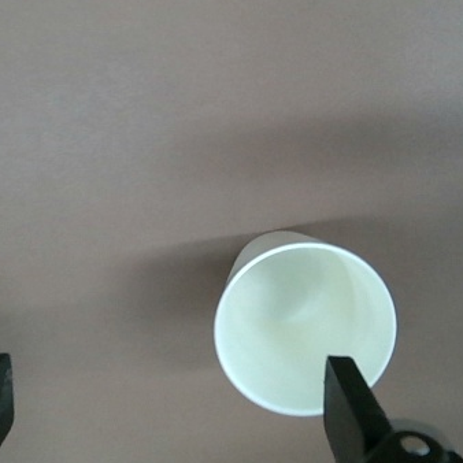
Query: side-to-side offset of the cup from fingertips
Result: right 2.7 inches
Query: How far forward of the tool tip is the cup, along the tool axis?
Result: about 5.5 inches
